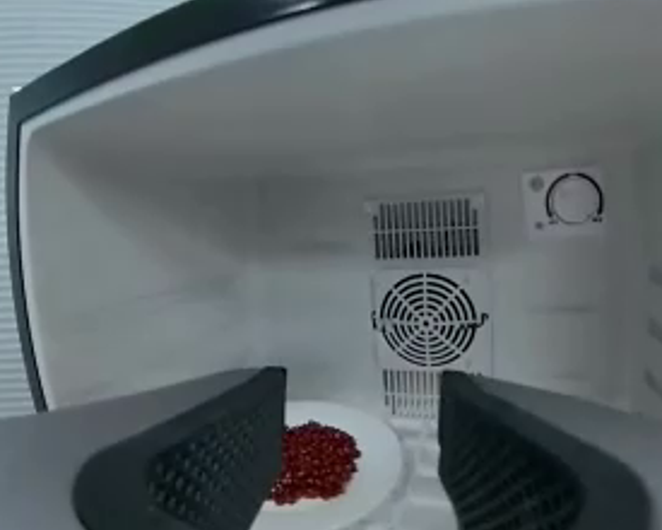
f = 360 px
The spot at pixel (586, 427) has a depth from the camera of 5.9 centimeters.
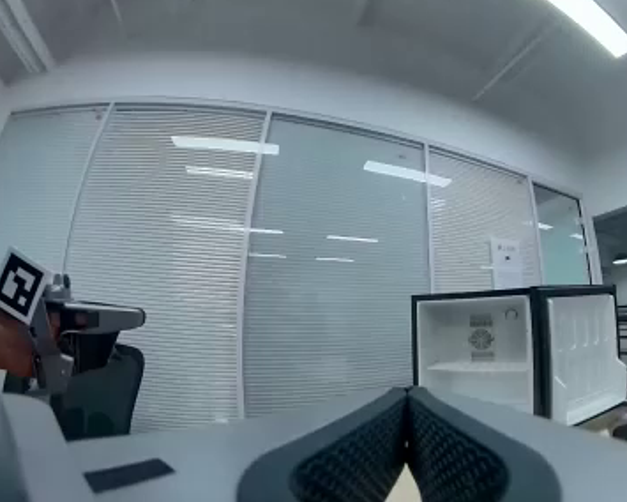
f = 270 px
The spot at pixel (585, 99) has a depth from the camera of 164.5 centimeters.
